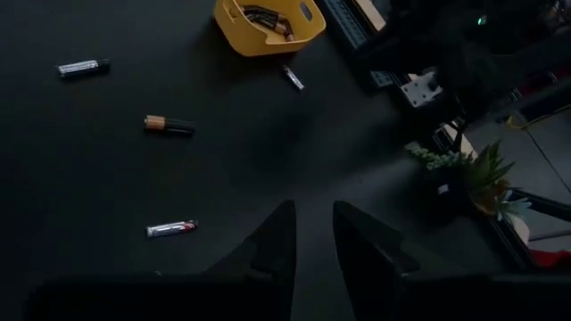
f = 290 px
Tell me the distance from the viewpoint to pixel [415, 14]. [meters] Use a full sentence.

The camera is separated from pixel [415, 14] by 0.329 meters.

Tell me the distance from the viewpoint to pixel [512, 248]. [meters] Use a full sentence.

The camera is separated from pixel [512, 248] by 0.559 meters.

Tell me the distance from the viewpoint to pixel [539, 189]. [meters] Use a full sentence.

The camera is separated from pixel [539, 189] by 2.933 meters.

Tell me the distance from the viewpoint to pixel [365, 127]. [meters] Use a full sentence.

The camera is separated from pixel [365, 127] by 0.483 meters.

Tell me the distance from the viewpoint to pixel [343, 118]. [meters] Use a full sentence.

The camera is separated from pixel [343, 118] by 0.462 meters.

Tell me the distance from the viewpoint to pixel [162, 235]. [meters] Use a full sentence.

The camera is separated from pixel [162, 235] by 0.257 meters.

